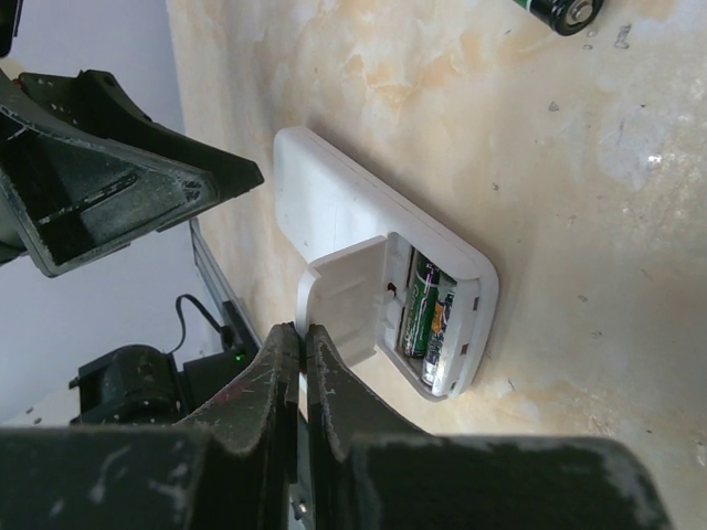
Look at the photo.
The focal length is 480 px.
Tell me if the surface at (x=127, y=56) is beyond 40 cm from the camera. (Y/N) Y
Tell me if the surface at (x=212, y=362) is beyond 90 cm from the camera. (Y/N) N
Tell me if the surface at (x=30, y=242) is beyond 40 cm from the camera. (Y/N) N
Tell me if the surface at (x=567, y=258) is beyond 20 cm from the camera. (Y/N) N
Tell me if the surface at (x=636, y=266) is beyond 5 cm from the camera. (Y/N) Y
Tell me if the surface at (x=135, y=194) is beyond 10 cm from the camera. (Y/N) Y
Quick one: depth of the surface at (x=303, y=306)? Reply in plain English. Looking through the camera, the surface at (x=303, y=306) is about 13.4 cm away.
